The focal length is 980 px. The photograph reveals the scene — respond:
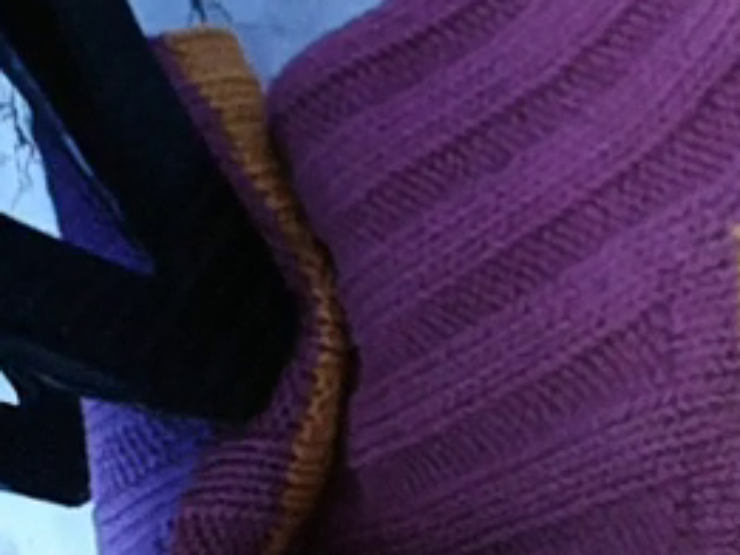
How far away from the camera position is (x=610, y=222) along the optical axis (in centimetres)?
8.0

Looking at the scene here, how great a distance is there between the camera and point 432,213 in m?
0.092

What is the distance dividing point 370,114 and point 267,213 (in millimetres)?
15

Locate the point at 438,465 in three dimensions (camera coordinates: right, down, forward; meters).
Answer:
(0.006, 0.017, 0.087)

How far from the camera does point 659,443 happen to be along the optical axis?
7.4cm

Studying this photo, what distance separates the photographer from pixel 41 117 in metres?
0.094

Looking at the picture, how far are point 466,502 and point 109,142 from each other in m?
0.046

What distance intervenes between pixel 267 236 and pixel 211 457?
24mm

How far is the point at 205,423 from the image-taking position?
97mm

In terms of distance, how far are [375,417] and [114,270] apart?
2.9 cm

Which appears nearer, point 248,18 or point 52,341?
point 52,341

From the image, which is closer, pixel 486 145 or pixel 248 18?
pixel 486 145

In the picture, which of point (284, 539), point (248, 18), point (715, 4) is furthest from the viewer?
point (248, 18)

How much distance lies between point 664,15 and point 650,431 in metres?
0.033

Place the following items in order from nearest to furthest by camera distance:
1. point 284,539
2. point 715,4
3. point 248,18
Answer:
1. point 715,4
2. point 284,539
3. point 248,18

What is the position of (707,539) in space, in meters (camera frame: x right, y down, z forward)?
(0.026, 0.020, 0.071)

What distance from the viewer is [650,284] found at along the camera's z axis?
3.01 inches

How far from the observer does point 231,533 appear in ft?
0.300

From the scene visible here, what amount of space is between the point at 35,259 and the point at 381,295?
1.31 inches

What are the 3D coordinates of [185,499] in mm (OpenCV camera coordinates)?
(-17, 22, 94)

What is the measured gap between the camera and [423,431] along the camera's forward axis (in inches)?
3.49

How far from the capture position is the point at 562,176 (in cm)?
8.3
